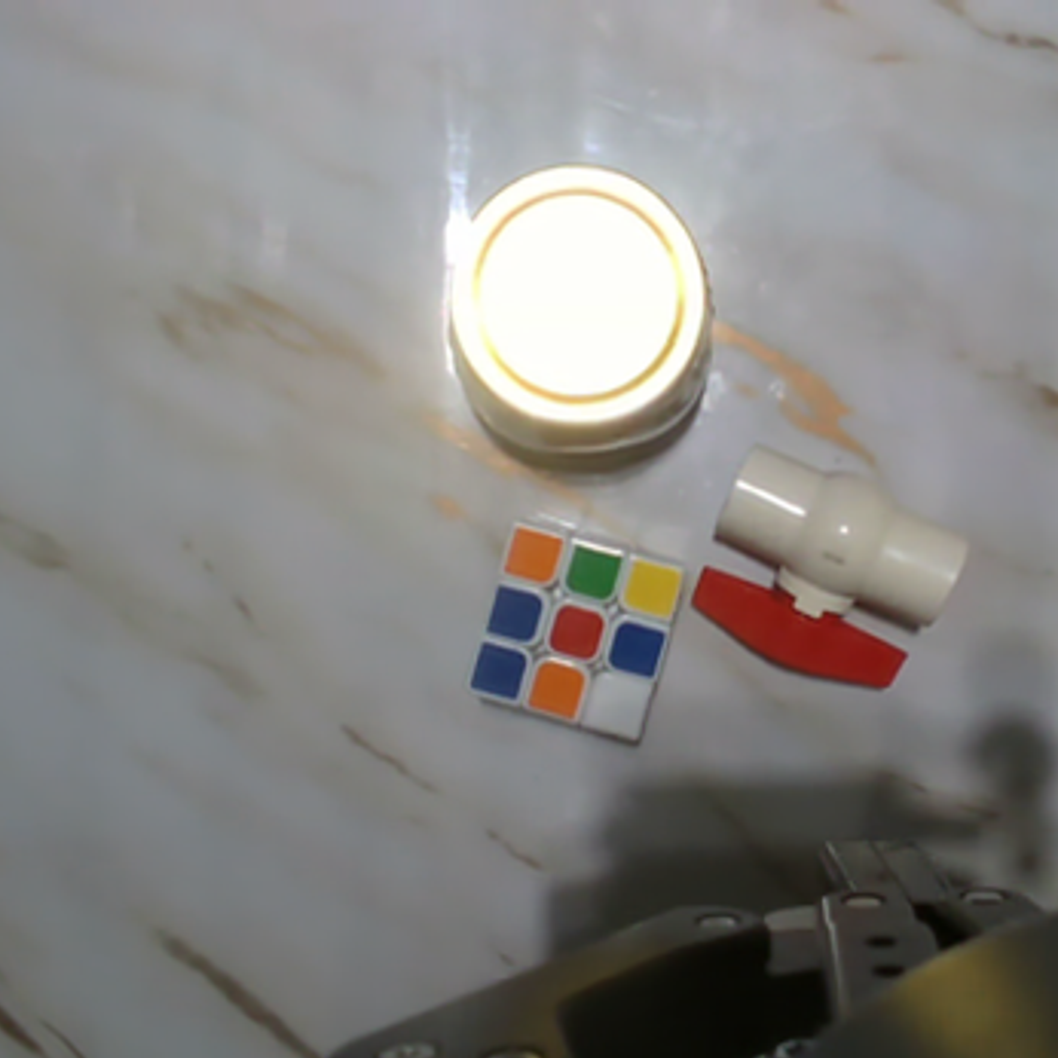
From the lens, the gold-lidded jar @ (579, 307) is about 37.9 cm away.
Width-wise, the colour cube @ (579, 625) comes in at 5.4 cm.
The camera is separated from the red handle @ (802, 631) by 45.7 cm.
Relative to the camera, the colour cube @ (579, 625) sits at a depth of 41.4 cm.
